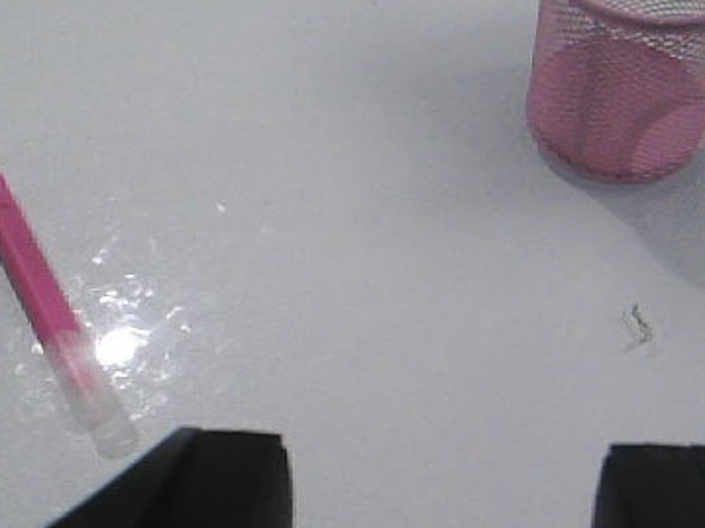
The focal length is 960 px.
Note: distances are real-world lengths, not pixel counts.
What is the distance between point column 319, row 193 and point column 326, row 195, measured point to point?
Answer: 0.4 centimeters
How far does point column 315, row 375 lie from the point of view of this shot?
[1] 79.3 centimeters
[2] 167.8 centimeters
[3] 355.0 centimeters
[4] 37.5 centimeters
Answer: 4
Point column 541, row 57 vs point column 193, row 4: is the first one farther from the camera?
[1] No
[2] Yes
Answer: 1
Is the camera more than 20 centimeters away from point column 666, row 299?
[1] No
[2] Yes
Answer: 2
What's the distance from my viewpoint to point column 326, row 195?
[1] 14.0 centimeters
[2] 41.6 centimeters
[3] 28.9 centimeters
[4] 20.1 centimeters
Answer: 2
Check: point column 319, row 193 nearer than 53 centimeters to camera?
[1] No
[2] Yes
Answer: 2
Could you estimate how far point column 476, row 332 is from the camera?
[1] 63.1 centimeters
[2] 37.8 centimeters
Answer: 2
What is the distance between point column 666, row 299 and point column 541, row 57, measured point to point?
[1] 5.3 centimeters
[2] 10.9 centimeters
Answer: 2
